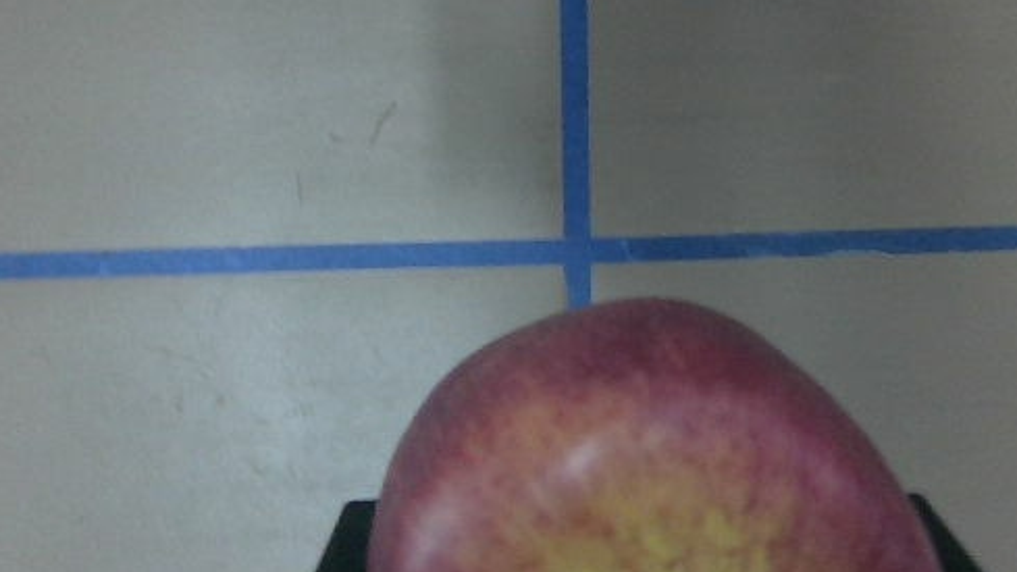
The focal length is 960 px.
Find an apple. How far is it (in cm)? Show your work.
Position in the image: (624, 496)
Opposite edges: (381, 490), (903, 490)
Span in the image = 903 − 381 = 522 px
True span ≈ 7.4 cm
Depth = focal length × true span ÷ span in the image = 960 × 7.4 ÷ 522 = 13.6 cm
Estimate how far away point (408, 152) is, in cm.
34.8
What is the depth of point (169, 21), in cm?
33.3
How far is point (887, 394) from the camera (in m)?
0.38
